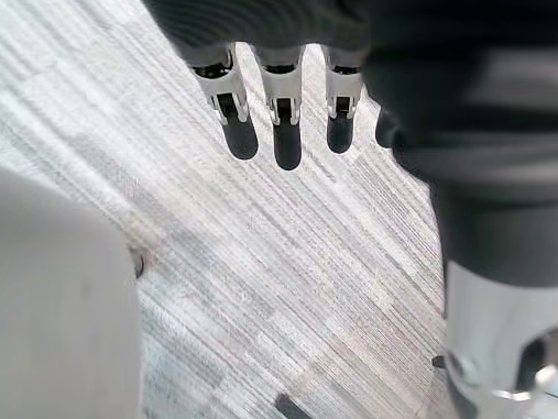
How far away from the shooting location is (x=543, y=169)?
4.5 cm

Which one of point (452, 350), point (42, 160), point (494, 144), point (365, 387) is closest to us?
point (494, 144)

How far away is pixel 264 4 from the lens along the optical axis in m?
0.064

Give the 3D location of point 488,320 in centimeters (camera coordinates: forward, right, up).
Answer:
(6.6, 4.4, -2.3)

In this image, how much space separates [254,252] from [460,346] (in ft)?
1.756

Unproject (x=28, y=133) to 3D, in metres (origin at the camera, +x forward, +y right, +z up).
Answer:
(0.497, -0.350, 0.107)

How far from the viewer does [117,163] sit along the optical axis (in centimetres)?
53.5

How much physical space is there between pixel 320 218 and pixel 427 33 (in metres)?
0.619

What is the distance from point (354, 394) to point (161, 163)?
0.552 metres

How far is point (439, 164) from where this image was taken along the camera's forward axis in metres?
0.054

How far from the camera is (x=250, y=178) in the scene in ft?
2.008

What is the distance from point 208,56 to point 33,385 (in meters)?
0.180

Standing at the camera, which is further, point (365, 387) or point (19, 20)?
point (365, 387)

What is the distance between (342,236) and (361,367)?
0.259 m

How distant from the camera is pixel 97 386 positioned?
198 millimetres

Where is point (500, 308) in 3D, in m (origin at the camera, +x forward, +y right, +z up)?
(0.064, 0.045, -0.020)

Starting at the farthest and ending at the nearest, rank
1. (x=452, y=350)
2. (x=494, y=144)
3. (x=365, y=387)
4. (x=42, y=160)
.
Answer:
1. (x=365, y=387)
2. (x=42, y=160)
3. (x=452, y=350)
4. (x=494, y=144)

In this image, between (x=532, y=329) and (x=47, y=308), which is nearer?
(x=532, y=329)

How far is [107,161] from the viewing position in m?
0.530

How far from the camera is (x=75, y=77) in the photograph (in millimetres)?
527

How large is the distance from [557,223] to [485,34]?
0.033m

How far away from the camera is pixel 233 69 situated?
124 millimetres

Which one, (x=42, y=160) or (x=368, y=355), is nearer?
(x=42, y=160)
